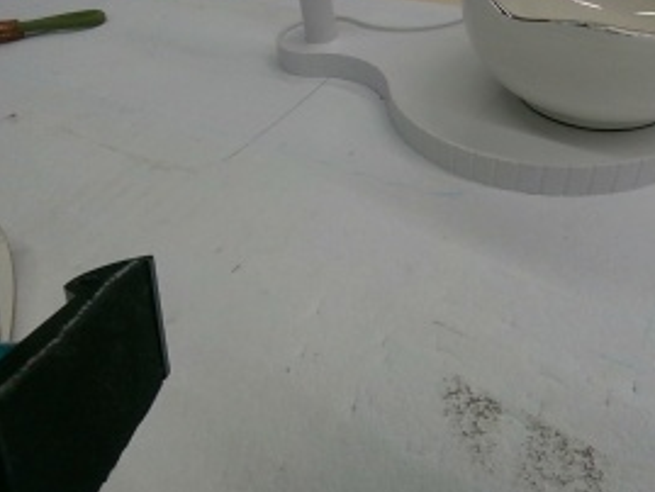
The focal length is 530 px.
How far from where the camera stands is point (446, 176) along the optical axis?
24.5cm

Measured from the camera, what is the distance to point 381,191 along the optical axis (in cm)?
24.3

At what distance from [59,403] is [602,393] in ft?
0.498

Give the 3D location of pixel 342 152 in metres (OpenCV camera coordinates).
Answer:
(0.008, -0.047, 0.269)

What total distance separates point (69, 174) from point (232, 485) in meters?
0.201

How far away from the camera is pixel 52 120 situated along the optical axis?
33.3 cm

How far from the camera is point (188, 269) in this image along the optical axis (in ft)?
0.729

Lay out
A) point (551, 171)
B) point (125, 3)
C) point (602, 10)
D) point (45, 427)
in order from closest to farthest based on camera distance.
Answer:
point (45, 427) < point (551, 171) < point (602, 10) < point (125, 3)

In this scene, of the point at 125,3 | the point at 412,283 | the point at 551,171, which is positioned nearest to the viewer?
the point at 412,283

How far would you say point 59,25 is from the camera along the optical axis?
439mm

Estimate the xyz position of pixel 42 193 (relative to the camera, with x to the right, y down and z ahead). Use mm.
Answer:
(-144, -26, 276)

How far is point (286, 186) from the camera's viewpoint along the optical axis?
25.4 cm

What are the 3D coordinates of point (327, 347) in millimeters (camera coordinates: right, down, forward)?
(0, 35, 185)

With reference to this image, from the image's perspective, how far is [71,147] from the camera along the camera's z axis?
30.6 cm

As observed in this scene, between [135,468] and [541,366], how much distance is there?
131 millimetres

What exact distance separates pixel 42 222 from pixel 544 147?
235 mm

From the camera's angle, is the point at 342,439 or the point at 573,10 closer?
the point at 342,439

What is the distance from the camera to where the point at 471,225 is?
8.64 inches

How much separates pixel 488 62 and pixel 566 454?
0.165 metres

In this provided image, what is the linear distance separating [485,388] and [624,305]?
6.1 centimetres

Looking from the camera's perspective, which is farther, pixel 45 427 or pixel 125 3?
pixel 125 3

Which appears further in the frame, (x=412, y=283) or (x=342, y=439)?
(x=412, y=283)

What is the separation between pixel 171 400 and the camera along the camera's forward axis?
0.584 feet
